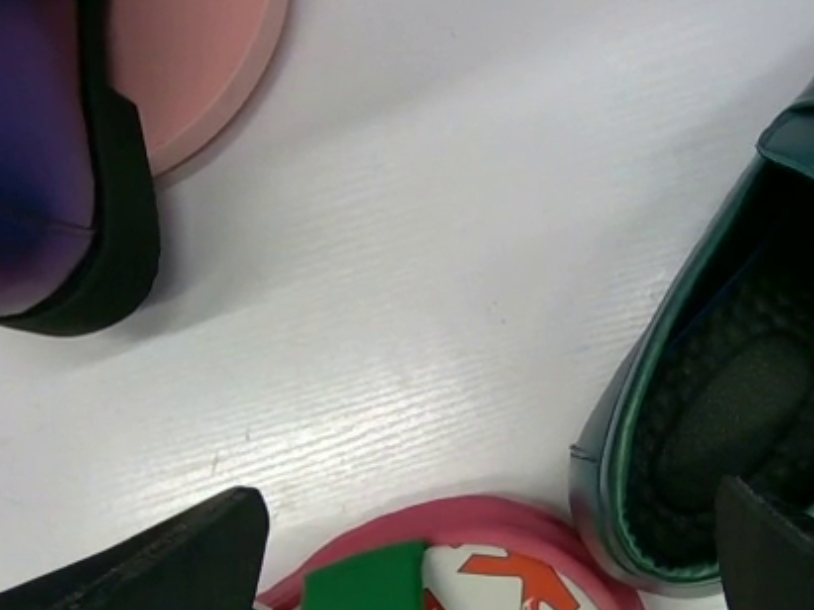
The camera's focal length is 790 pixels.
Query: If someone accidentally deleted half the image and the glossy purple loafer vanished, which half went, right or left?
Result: Left
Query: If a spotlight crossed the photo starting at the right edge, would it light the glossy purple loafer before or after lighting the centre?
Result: After
